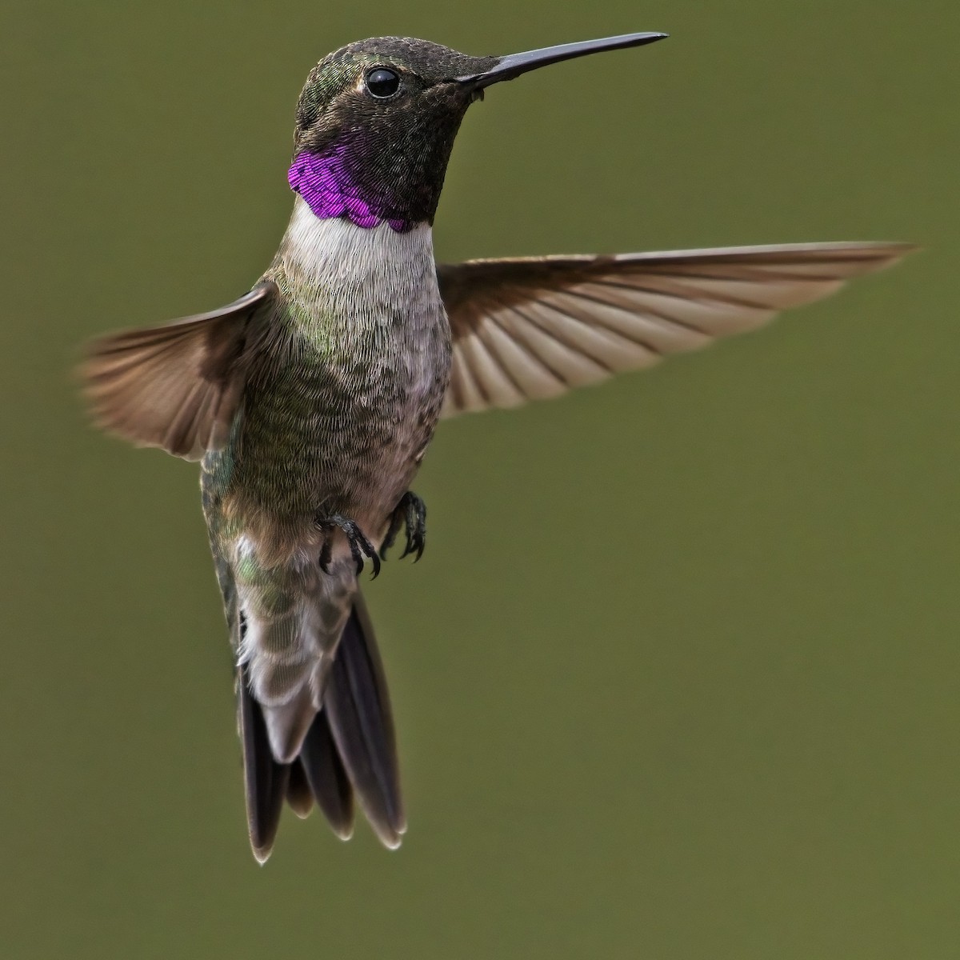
From where the picture was taken, pixel (254, 773) is about 233 millimetres away.
Measured from the camera, the hovering hummingbird at pixel (383, 390) is 202 millimetres away.
The estimated depth of pixel (654, 311) from the camera is 237 millimetres.
The picture puts pixel (301, 513) at a depth of 212 millimetres.
Relative to the camera, pixel (370, 674) sits at a depth of 243 millimetres.
The actual distance between the hovering hummingbird at pixel (383, 390) and pixel (254, 773) is close to 52 millimetres.
